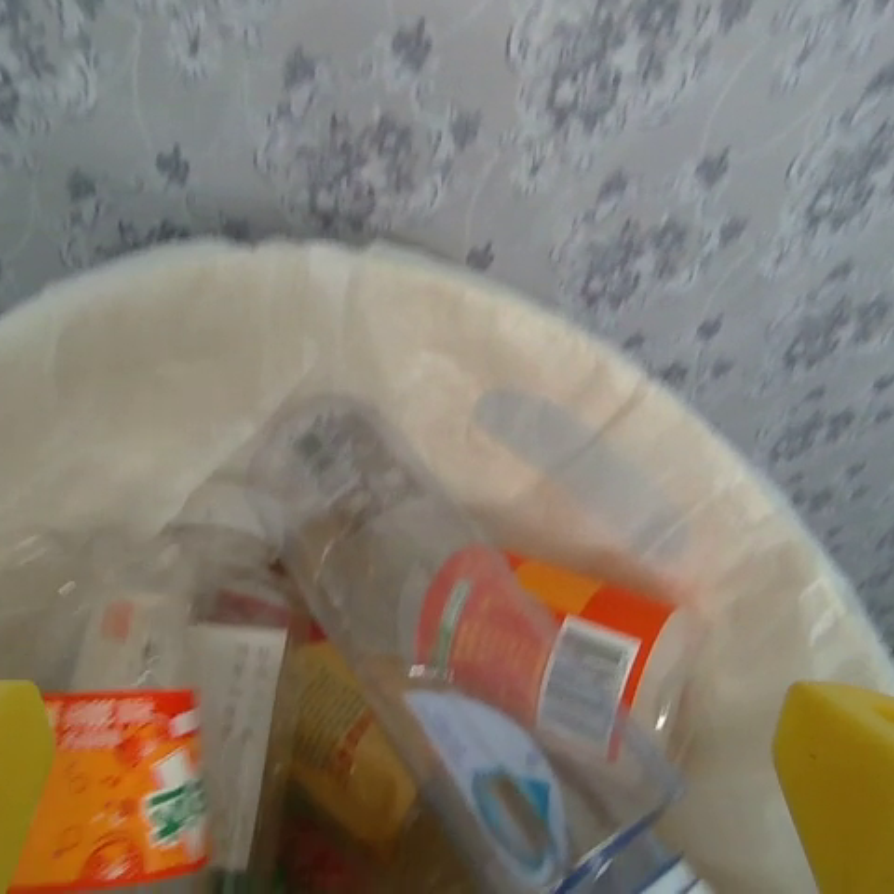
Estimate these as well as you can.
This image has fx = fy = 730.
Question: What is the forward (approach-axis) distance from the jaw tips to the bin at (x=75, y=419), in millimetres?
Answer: 96 mm.

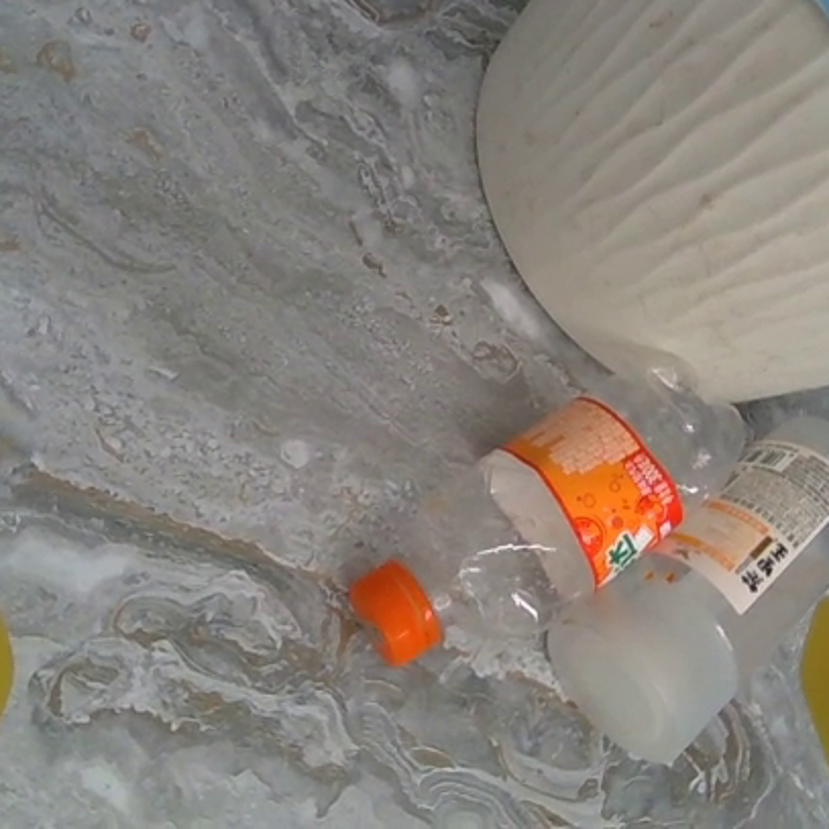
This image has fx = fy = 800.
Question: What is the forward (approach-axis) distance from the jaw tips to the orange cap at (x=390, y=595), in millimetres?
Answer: 124 mm.

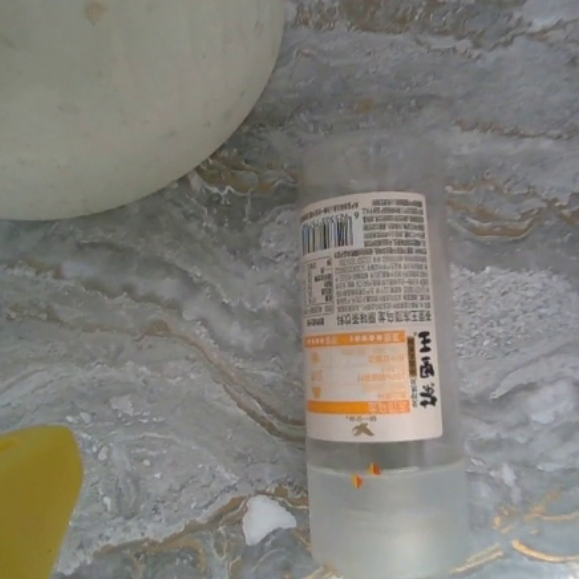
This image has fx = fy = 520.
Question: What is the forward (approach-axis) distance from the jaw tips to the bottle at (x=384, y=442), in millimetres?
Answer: 60 mm.

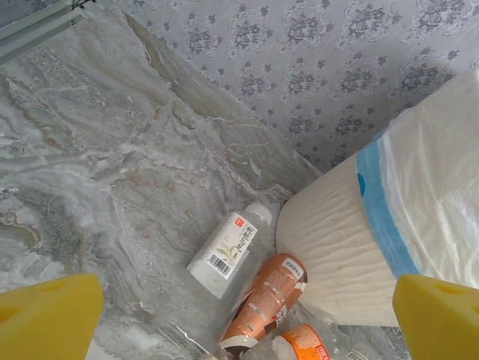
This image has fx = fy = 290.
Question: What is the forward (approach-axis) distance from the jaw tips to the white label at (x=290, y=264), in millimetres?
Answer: 216 mm.

